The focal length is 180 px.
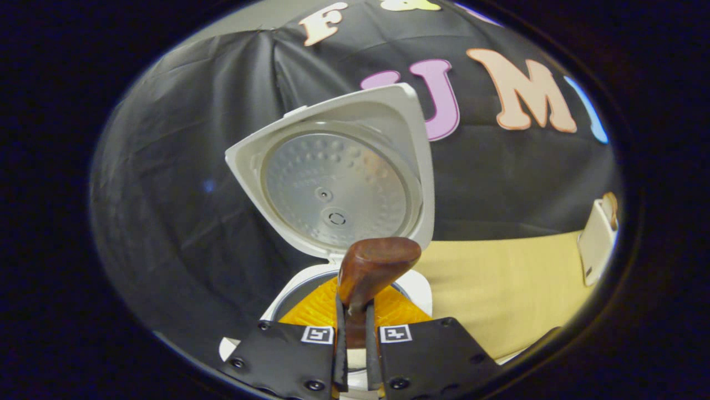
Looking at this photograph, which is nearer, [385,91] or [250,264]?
[385,91]

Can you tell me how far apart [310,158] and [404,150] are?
3.27 inches

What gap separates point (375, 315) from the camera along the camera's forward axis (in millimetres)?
85

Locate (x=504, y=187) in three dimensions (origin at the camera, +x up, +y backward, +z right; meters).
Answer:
(0.064, -0.430, 0.488)

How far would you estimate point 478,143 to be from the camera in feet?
1.36

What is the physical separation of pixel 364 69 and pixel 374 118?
561 mm

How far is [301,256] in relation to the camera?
2.213ft

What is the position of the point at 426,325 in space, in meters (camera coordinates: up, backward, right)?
(-0.067, -0.063, 0.035)

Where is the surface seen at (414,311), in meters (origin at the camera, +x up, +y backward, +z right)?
(-0.073, -0.085, 0.035)

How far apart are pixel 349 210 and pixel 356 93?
0.13 metres

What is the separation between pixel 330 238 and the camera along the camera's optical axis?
0.23 metres

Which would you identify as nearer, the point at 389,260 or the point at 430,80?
the point at 389,260

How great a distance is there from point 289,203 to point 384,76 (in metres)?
0.55

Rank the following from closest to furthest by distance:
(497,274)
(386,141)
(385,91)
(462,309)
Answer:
1. (385,91)
2. (386,141)
3. (462,309)
4. (497,274)

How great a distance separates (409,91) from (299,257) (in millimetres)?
710

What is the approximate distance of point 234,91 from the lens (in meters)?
0.41

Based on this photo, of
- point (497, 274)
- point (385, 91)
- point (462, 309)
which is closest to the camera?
point (385, 91)

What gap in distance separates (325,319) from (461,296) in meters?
0.37

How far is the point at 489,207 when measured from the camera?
0.49m

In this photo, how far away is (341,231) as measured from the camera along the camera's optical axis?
218 mm

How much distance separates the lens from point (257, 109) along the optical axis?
495 mm

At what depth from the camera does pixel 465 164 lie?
469mm

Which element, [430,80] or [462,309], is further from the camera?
[430,80]
